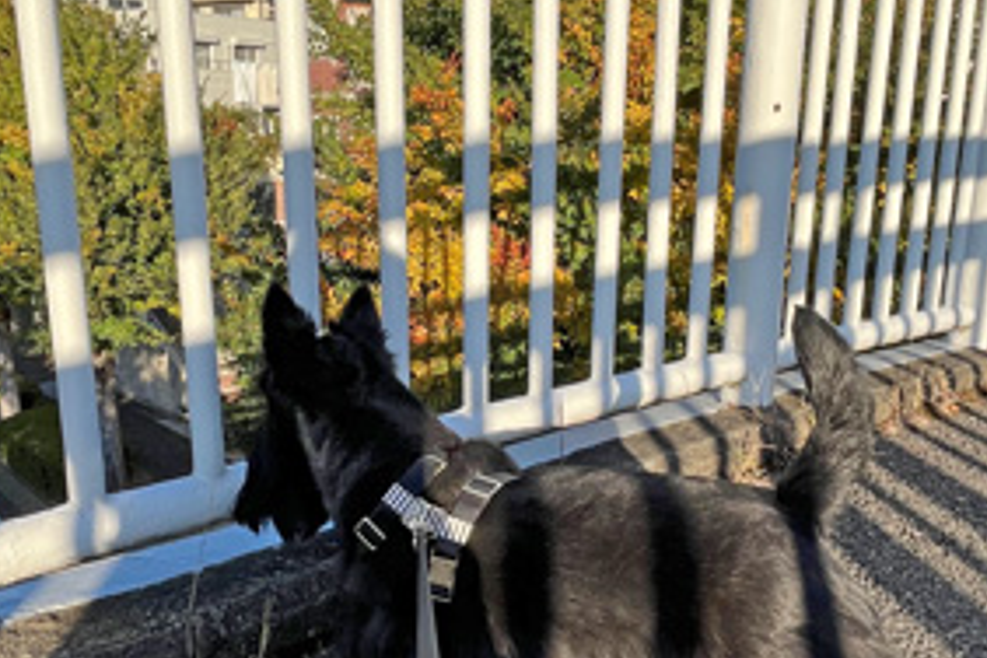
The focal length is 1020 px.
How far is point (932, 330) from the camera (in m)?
2.000
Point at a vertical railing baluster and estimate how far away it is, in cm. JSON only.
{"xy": [40, 71], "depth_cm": 88.6}
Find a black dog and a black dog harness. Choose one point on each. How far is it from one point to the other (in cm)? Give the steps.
Black dog: pixel (603, 582), depth ≈ 87.0 cm
Black dog harness: pixel (432, 516), depth ≈ 83.1 cm
Difference across the image ≈ 15.6 cm
Depth difference = 87.0 - 83.1 = 3.9 cm
Straight-line distance = √(difference across the image² + depth difference²) = √(15.6² + 3.9²) = 16.1 cm
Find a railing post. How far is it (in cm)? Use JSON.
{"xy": [775, 82], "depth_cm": 145.0}
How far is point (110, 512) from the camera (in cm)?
102.2
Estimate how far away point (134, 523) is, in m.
1.041
